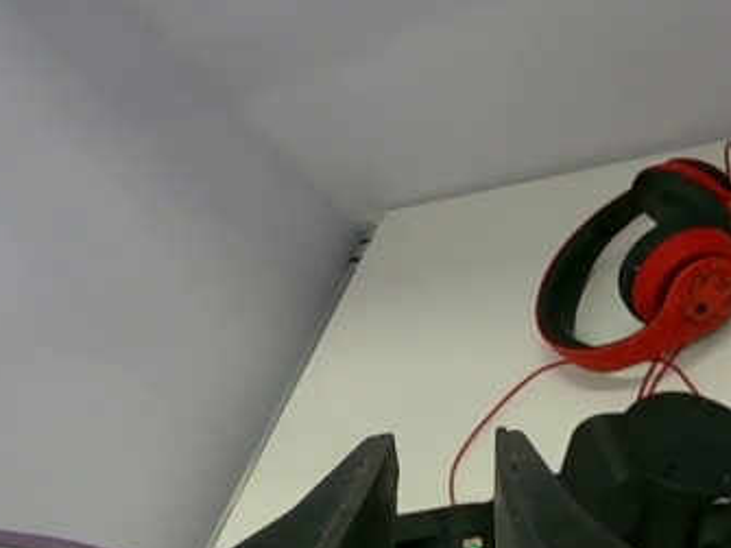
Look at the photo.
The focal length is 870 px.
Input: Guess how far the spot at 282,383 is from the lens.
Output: 41.3 inches
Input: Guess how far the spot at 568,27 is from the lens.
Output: 28.8 inches
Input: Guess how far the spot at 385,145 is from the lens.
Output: 38.5 inches
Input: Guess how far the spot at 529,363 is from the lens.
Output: 28.9 inches
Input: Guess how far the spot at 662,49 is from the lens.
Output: 27.8 inches
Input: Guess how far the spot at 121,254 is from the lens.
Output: 37.2 inches
